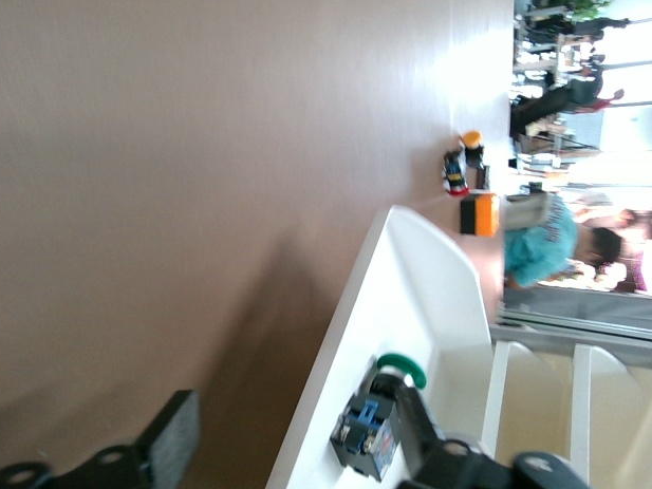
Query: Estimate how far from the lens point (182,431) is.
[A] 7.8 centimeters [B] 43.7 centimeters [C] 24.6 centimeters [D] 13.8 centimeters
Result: D
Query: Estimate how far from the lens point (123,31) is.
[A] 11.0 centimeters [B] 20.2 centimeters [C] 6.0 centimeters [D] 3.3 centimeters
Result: B
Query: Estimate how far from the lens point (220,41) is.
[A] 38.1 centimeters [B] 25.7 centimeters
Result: B
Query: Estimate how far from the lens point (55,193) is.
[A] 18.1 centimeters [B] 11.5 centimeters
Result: A
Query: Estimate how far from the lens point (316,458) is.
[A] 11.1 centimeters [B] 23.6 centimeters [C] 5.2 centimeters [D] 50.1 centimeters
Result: B
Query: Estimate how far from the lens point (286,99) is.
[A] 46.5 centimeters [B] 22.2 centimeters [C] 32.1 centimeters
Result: C
